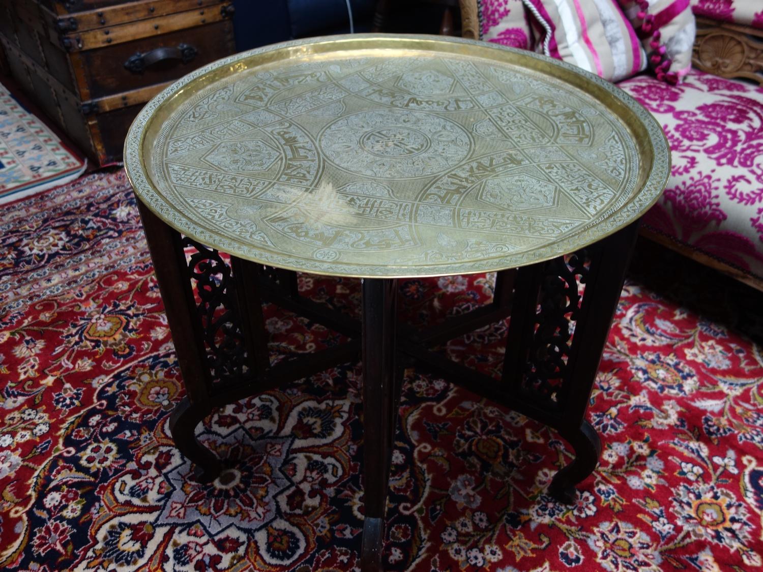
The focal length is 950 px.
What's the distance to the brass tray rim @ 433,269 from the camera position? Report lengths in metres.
I'd say 0.911 m.
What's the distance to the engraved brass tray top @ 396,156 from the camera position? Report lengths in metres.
I'd say 1.088 m.
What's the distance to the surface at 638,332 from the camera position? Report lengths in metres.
I'd say 1.512 m.
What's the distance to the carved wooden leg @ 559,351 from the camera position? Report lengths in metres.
I'd say 1.171 m.
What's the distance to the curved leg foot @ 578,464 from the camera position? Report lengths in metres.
I'd say 1.191 m.
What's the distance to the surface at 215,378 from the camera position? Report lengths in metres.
I'd say 1.229 m.
